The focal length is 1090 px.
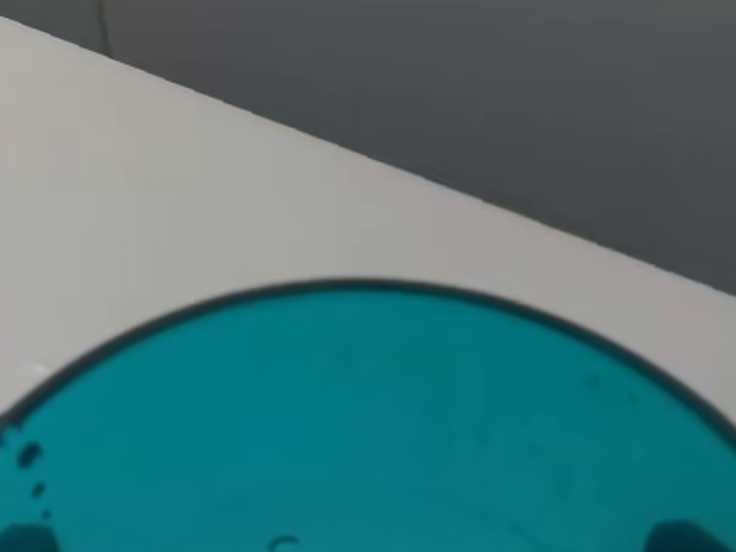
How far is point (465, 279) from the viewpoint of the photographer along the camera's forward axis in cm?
32.1

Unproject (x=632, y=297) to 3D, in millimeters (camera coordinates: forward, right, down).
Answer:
(317, 75, 6)

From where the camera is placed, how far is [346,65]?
0.536m

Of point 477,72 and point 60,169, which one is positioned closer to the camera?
point 60,169

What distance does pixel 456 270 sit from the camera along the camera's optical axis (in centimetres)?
32.4

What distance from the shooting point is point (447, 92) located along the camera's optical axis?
20.20 inches

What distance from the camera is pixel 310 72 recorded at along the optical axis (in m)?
0.553

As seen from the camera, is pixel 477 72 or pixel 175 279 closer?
pixel 175 279

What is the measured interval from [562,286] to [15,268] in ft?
0.531

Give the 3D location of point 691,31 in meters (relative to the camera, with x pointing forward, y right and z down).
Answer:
(0.432, 0.124, -0.094)

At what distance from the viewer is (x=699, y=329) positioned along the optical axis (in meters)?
0.308

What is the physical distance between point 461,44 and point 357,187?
0.166 metres

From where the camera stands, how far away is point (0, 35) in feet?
1.360

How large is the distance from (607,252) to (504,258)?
0.100ft

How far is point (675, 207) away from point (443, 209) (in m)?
0.177

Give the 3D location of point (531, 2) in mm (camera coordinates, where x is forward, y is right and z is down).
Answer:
(459, 67, -113)

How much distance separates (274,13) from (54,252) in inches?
9.80

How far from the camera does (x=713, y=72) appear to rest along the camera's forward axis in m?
0.437

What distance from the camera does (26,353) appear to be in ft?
0.989
